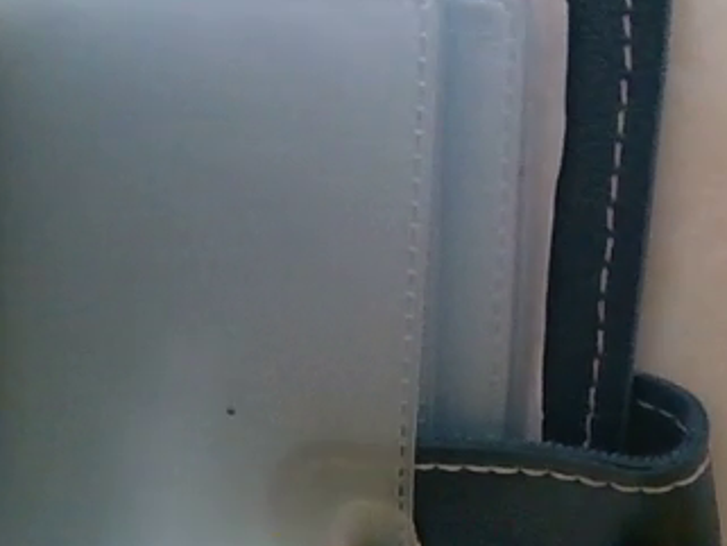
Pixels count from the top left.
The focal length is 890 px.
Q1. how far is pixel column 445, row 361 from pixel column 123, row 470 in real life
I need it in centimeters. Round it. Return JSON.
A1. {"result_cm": 4}

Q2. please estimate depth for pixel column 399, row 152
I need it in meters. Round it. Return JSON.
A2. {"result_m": 0.08}

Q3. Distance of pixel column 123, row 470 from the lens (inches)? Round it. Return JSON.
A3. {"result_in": 4}

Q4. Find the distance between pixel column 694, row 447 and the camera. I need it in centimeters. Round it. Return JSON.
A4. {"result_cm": 8}

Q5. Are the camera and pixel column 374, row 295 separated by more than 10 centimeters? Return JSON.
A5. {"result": false}

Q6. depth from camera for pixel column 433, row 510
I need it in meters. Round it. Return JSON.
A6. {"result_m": 0.09}

